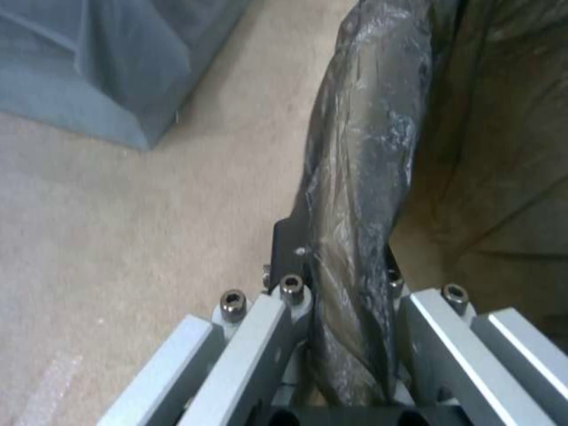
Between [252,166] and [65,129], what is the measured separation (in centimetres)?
46.1

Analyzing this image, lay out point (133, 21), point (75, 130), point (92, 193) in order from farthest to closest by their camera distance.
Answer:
point (75, 130) > point (92, 193) > point (133, 21)

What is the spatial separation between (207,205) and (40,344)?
303mm

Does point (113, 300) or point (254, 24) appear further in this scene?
point (254, 24)

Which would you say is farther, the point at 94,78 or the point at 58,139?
the point at 58,139

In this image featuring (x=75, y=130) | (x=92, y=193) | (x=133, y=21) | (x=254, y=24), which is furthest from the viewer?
(x=254, y=24)

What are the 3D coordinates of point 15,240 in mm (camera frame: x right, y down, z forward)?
(-503, 28, 544)

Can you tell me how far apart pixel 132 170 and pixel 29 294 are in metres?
0.239

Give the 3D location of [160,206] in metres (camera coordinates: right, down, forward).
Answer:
(-0.243, -0.019, 0.569)

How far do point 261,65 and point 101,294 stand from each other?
556 mm

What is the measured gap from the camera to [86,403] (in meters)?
0.408

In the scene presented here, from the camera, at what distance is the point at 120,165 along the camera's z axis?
2.052 ft

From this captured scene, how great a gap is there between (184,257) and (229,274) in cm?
8.6

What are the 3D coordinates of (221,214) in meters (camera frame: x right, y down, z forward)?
(-0.120, -0.007, 0.554)

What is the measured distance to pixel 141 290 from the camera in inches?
19.14

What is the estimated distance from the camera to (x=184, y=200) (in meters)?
0.573

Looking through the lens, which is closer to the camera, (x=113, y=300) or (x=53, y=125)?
(x=113, y=300)

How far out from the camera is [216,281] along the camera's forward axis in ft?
1.604

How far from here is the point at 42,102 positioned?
2.086 feet

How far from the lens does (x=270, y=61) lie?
2.593ft

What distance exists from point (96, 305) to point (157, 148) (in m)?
0.283

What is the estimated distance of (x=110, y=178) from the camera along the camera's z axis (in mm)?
609

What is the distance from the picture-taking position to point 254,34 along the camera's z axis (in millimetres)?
861
